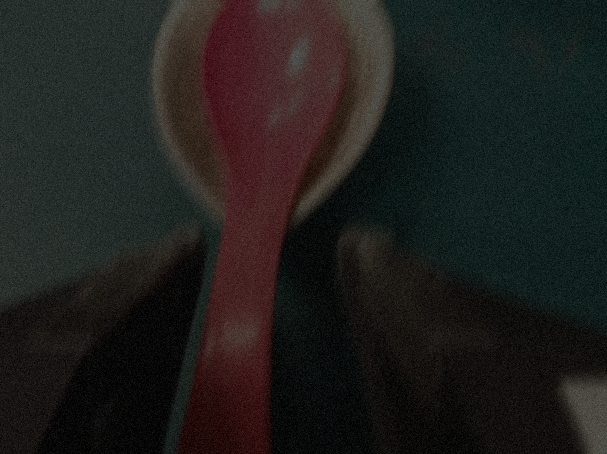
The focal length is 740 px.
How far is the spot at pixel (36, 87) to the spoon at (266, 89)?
7.5 centimeters
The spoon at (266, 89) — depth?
20.1 centimeters
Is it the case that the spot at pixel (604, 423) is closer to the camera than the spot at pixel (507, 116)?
yep
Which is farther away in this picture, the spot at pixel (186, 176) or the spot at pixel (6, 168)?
the spot at pixel (6, 168)
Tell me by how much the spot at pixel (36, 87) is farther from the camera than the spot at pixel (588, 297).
3.5 centimeters
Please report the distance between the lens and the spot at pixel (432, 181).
20.7 centimeters
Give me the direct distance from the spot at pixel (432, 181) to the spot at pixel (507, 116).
3.3 centimeters
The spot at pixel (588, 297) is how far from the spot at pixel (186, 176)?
10.4 centimeters
